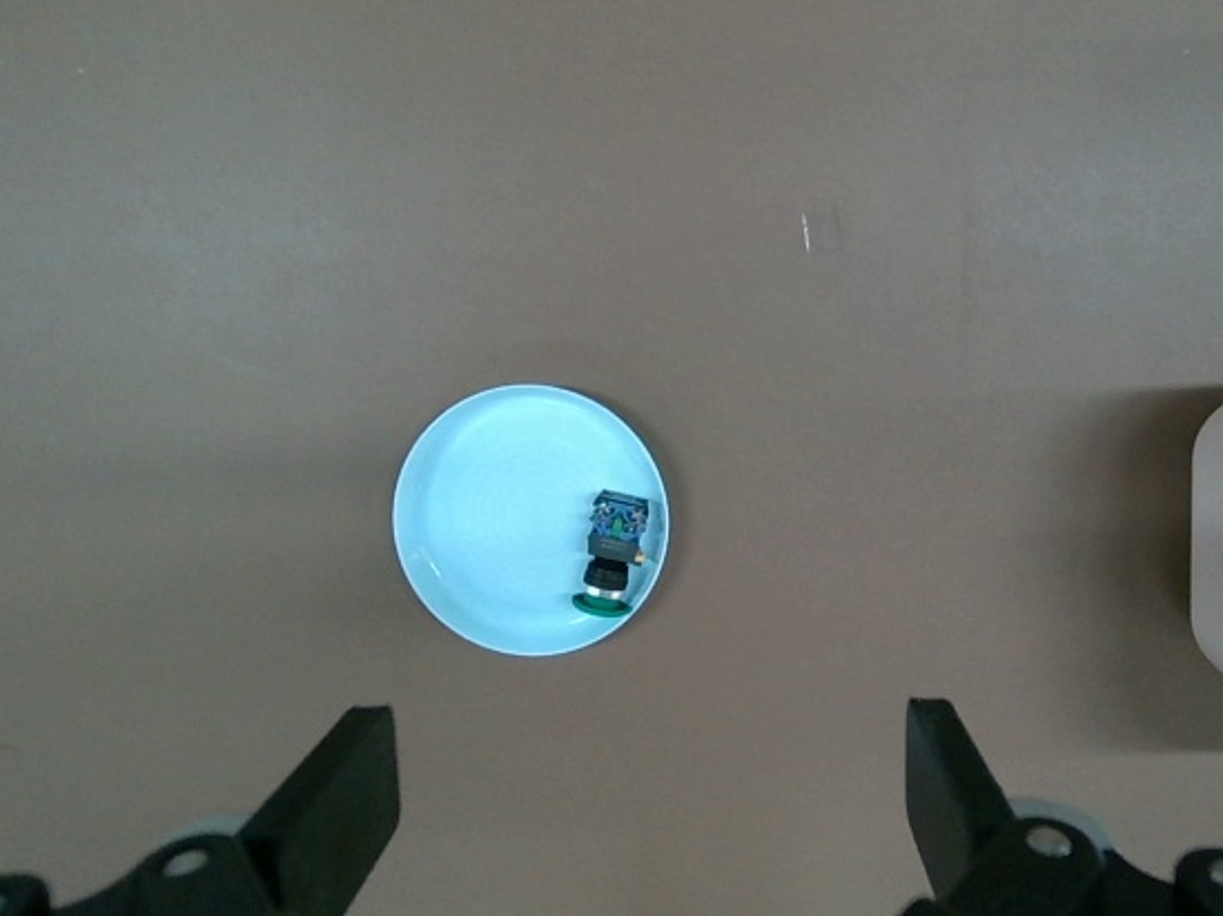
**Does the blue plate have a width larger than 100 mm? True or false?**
True.

